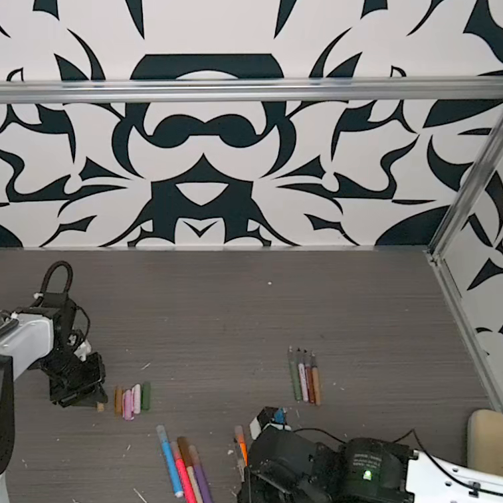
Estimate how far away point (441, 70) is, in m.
0.947
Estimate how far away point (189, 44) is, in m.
0.899
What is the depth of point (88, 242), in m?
1.255
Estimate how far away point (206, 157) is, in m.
1.091
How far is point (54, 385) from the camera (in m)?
0.889
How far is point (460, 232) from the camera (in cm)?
119.5
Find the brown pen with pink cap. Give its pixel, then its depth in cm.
(309, 367), 101.5 cm
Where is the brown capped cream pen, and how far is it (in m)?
(183, 445), 0.908 m
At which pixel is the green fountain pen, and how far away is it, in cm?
(293, 366), 101.8 cm
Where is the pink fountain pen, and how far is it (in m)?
(301, 368), 1.010 m
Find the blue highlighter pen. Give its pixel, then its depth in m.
(161, 428), 0.931 m
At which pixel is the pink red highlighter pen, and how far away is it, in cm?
(191, 498), 84.7 cm
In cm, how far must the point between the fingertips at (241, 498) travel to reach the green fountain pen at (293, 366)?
34.8
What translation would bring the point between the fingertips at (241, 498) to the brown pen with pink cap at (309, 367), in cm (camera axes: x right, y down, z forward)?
17.2, -15.5, 27.5
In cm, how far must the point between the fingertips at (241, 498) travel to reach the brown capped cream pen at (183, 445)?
19.0
